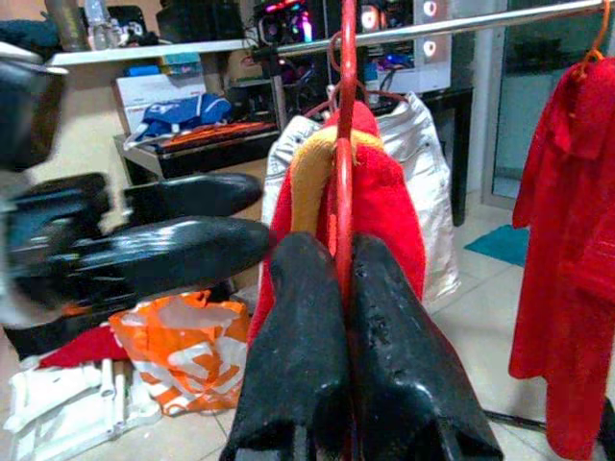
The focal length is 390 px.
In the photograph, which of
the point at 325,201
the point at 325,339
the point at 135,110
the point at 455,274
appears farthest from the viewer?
the point at 135,110

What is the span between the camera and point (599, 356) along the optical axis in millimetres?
623

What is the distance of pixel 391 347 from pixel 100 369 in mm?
1272

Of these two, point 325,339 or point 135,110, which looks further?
point 135,110

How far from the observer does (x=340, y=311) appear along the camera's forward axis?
0.224 feet

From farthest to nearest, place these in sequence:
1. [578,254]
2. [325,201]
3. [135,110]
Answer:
1. [135,110]
2. [578,254]
3. [325,201]

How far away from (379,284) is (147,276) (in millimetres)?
108

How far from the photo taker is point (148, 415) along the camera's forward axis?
39.36 inches

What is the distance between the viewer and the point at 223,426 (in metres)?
0.96

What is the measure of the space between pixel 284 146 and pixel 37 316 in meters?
0.57

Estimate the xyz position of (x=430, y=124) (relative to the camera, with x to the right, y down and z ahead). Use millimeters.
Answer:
(247, -205, 752)

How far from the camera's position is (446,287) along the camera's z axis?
31.40 inches

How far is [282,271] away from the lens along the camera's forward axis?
78 mm

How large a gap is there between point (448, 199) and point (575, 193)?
0.22 metres

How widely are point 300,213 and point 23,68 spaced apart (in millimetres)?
130

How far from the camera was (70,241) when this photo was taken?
0.487 feet

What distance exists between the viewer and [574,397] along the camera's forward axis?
26.62 inches

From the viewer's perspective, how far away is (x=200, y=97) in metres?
1.29

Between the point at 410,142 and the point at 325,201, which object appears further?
the point at 410,142

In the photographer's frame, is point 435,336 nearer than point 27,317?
Yes

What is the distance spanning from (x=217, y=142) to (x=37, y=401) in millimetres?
845

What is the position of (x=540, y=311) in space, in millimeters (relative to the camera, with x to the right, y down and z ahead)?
(426, 149, 686)

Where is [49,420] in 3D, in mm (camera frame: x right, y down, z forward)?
(-670, 504, 1014)
